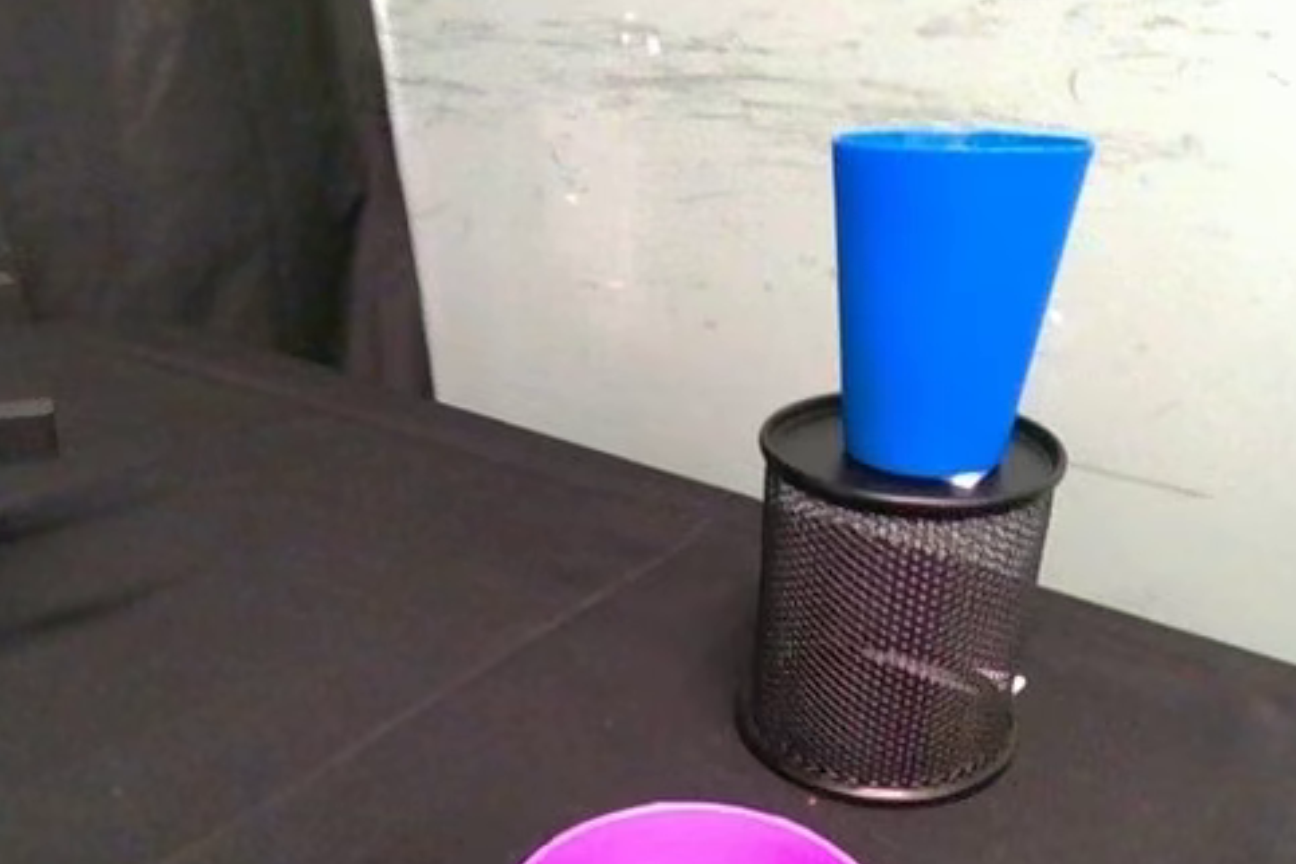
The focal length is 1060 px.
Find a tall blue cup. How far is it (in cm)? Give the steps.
Pixel: (951, 218)
Endpoints: (841, 303), (1047, 303)
Span in pixels = 1047 - 841 = 206 px
Physical span ≈ 5.0 cm
Depth = focal length * physical span / span in pixels = 1060 * 5.0 / 206 = 25.7 cm
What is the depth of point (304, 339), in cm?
96.4
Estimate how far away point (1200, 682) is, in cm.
36.7
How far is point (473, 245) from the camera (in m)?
0.968
